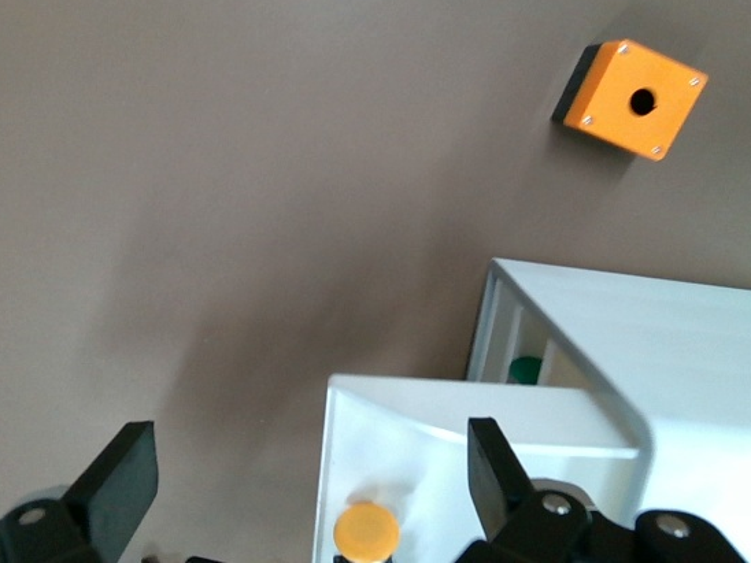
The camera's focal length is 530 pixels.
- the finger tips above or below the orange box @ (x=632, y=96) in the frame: below
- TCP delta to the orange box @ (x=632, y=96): right 0.24 m / up 0.14 m / forward 0.28 m
